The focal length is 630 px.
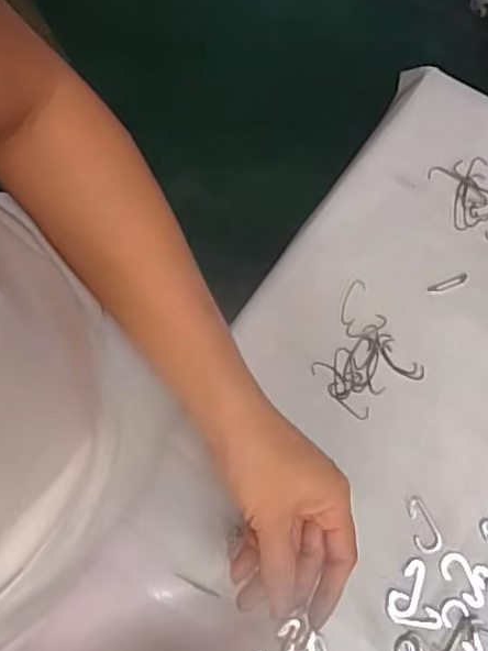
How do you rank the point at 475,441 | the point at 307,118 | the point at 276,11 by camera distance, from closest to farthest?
the point at 475,441 → the point at 276,11 → the point at 307,118

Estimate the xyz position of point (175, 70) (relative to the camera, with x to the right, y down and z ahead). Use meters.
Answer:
(-0.203, -0.800, 1.934)

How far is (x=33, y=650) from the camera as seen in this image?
45.0 cm

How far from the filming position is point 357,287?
49.3cm

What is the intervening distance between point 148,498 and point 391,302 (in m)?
0.226

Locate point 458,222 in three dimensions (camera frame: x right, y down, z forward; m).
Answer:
(0.178, -0.086, 0.495)

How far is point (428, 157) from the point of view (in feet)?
1.655

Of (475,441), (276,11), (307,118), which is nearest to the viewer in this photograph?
(475,441)

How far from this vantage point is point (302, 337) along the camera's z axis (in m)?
0.491

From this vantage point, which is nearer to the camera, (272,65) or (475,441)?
(475,441)

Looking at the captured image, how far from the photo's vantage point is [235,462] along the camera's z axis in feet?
1.175

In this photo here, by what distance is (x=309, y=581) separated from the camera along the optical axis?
390 millimetres

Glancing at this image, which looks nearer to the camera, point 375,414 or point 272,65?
point 375,414

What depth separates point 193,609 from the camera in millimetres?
461

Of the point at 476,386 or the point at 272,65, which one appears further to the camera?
the point at 272,65

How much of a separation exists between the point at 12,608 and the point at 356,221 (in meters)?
0.342

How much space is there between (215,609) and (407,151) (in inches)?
14.63

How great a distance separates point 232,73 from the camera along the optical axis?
187.7 centimetres

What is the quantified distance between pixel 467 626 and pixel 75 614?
258mm

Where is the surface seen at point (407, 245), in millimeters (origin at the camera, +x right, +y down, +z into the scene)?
(134, -66, 494)

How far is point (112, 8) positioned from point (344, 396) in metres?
1.733

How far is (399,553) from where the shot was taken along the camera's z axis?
0.447 m

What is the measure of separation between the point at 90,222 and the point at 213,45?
66.55 inches
